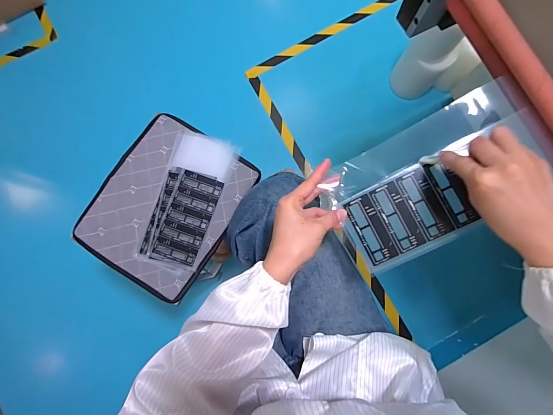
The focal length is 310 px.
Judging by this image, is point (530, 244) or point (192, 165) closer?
point (530, 244)

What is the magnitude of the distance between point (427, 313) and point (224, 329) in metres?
0.899

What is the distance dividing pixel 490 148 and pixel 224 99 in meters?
2.051

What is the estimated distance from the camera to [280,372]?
17.30 inches

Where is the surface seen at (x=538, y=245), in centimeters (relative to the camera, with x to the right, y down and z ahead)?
(23.2, 3.4, 27.7)

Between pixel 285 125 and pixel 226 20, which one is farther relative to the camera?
pixel 226 20

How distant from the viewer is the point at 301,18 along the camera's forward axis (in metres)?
2.149

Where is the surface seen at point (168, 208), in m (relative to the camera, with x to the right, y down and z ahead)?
(-0.219, 0.003, 0.638)

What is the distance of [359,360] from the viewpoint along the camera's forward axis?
42.1cm

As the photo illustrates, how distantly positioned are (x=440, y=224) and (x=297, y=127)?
0.811m

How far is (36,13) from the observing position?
1.215 metres

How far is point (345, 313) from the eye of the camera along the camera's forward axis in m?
0.473

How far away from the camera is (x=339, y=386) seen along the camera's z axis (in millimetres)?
401

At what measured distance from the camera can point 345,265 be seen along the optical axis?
49.4 cm

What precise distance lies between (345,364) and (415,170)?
270mm

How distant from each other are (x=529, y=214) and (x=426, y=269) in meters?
0.829

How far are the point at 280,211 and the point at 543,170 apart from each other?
0.260 meters

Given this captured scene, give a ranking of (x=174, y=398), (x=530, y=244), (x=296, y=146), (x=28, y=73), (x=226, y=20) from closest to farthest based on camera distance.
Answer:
1. (x=530, y=244)
2. (x=174, y=398)
3. (x=296, y=146)
4. (x=28, y=73)
5. (x=226, y=20)

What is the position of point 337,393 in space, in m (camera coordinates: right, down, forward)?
(0.077, 0.234, 0.396)

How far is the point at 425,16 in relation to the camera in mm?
441

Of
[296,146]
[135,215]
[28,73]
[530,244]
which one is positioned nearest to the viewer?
[530,244]

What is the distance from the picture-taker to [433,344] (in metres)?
1.008

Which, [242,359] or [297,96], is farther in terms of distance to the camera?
[297,96]
